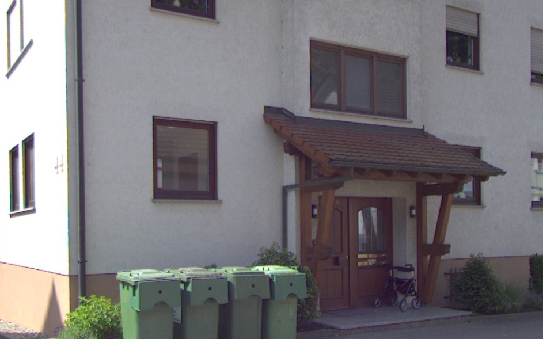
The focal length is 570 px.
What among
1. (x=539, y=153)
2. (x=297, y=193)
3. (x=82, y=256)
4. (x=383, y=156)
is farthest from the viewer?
(x=539, y=153)

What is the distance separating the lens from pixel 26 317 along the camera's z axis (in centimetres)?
962

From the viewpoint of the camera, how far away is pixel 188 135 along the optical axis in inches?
515

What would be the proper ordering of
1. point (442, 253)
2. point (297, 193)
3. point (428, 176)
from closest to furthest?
point (297, 193) → point (428, 176) → point (442, 253)

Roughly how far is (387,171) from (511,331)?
10.2ft

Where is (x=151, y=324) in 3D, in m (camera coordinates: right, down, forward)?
(-1.33, 1.65, 6.09)

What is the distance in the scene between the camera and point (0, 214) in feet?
38.6

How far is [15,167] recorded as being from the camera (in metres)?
10.3

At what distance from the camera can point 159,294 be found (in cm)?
606

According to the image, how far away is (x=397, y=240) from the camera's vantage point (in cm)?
1133

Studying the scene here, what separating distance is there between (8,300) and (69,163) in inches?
195

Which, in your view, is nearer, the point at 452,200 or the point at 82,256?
the point at 82,256

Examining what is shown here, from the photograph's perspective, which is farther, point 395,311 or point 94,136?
point 395,311

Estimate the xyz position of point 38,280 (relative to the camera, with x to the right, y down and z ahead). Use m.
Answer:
(-3.89, 1.76, 8.92)

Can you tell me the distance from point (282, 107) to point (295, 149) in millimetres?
797

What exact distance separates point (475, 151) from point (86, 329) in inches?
378

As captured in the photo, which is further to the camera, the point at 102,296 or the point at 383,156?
the point at 383,156

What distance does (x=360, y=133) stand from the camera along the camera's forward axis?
10.1 m

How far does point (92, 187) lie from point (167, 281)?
256 centimetres

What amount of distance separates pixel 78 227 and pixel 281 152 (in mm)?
3815

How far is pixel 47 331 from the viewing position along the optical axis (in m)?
8.45

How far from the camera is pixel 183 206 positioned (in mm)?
8844

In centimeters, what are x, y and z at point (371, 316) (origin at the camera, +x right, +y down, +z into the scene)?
(162, 232, 939)
